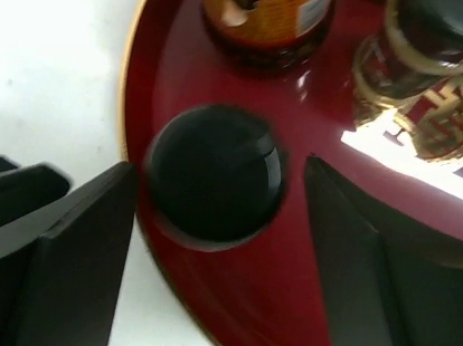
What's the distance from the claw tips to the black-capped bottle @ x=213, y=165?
29 millimeters from the fingertips.
